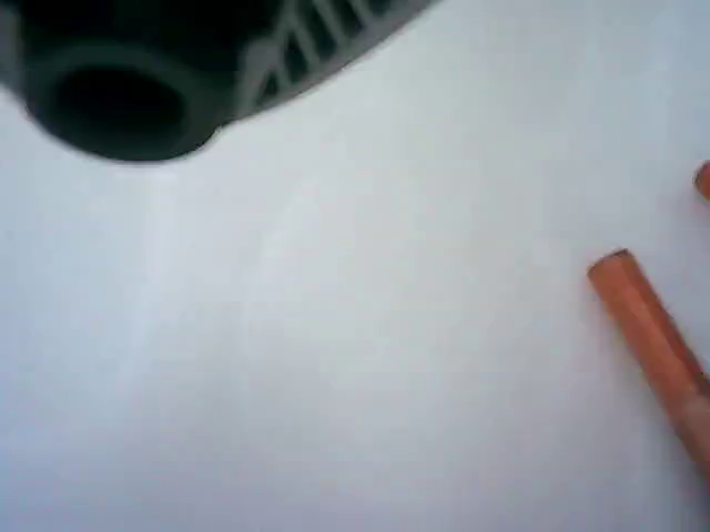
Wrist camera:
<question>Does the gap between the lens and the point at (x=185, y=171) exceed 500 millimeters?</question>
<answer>No.</answer>
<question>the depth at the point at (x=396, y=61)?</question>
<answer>The distance between the camera and the point at (x=396, y=61) comes out to 180 millimeters.</answer>
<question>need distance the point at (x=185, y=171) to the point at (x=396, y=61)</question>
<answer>From the point at (x=185, y=171) to the point at (x=396, y=61) it is 89 millimeters.</answer>
